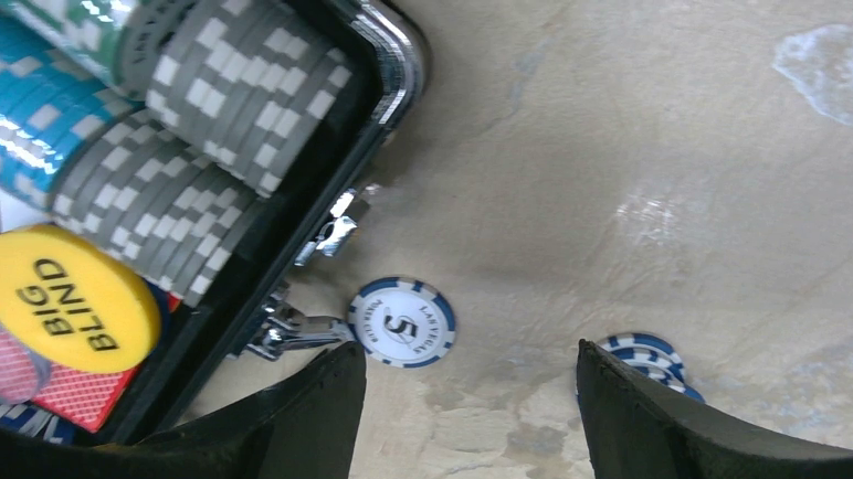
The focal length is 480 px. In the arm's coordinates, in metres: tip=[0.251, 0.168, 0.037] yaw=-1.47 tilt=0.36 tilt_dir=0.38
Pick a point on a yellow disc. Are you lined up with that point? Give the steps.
Yellow disc: pixel (79, 308)
Going straight down, the gripper lands at: (479, 307)
Gap right in the picture: about -0.113 m
Gap up in the picture: about 0.017 m
Picture right, in the arm's axes = (cos(yaw), sin(yaw)) = (cos(-1.47), sin(-1.47)) = (0.101, -0.995)
Picture up, in the arm's axes = (-sin(yaw), cos(yaw)) = (0.995, 0.101)
Move = gap right * picture right + gap up * picture up = -0.113 * (0.101, -0.995) + 0.017 * (0.995, 0.101) = (0.006, 0.114) m
Goal = tip + move = (0.251, 0.168) + (0.006, 0.114) = (0.257, 0.282) m
Length of the move = sqrt(0.006^2 + 0.114^2) = 0.114 m
Lined up (within 0.02 m)? 0.114 >= 0.02, so no
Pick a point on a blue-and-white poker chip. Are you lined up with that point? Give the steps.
Blue-and-white poker chip: pixel (400, 315)
Going straight down, the gripper lands at: (479, 307)
Gap right in the picture: about -0.029 m
Gap up in the picture: about -0.004 m
Picture right, in the arm's axes = (cos(yaw), sin(yaw)) = (cos(-1.47), sin(-1.47)) = (0.101, -0.995)
Picture up, in the arm's axes = (-sin(yaw), cos(yaw)) = (0.995, 0.101)
Move = gap right * picture right + gap up * picture up = -0.029 * (0.101, -0.995) + (-0.004) * (0.995, 0.101) = (-0.007, 0.028) m
Goal = tip + move = (0.251, 0.168) + (-0.007, 0.028) = (0.244, 0.196) m
Length of the move = sqrt((-0.007)^2 + 0.028^2) = 0.029 m
Lined up (within 0.02 m)? 0.029 >= 0.02, so no
